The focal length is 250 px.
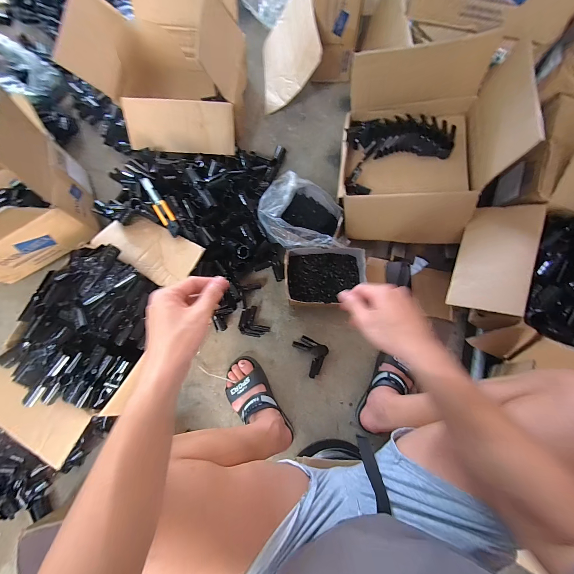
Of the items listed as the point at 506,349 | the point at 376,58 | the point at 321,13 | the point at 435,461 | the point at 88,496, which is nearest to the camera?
the point at 88,496

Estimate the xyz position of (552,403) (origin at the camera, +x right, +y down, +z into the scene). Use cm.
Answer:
(34.8, 15.2, 33.3)

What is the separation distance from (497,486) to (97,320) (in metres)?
0.736

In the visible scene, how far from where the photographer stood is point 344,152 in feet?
2.344

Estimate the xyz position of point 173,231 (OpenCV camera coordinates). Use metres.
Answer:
(-0.294, -0.144, 0.662)

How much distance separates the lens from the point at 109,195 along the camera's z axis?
0.837m

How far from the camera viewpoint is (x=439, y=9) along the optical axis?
57.6 centimetres

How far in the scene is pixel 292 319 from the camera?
734mm

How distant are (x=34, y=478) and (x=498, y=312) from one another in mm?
1169

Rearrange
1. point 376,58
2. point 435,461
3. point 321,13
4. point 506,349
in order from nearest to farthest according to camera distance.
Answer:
1. point 435,461
2. point 506,349
3. point 376,58
4. point 321,13

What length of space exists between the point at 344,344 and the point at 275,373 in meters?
0.209

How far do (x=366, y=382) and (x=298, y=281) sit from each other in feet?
1.090

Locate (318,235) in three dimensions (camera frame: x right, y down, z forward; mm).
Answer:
(84, -137, 674)

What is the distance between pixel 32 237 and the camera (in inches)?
25.67

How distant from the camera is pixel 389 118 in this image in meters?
0.737

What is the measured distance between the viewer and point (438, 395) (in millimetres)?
299

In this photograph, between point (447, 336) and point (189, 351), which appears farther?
point (447, 336)

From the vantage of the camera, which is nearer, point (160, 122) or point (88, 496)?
point (88, 496)

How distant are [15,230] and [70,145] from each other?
1.347 feet

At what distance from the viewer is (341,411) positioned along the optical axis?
0.685 metres

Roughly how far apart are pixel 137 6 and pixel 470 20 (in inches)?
35.28

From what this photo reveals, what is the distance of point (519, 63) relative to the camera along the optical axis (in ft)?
1.755

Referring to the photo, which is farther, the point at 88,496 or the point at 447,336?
the point at 447,336
